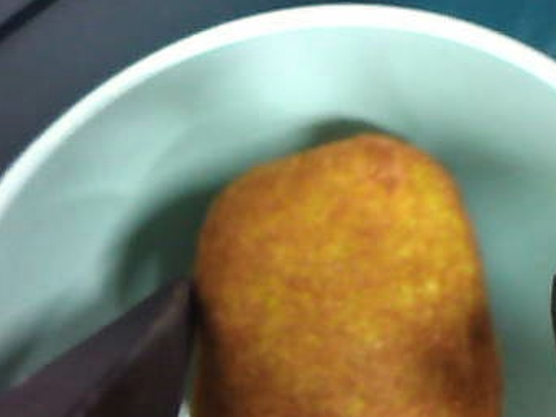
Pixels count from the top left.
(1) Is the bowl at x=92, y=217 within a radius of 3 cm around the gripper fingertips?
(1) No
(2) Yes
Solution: (1)
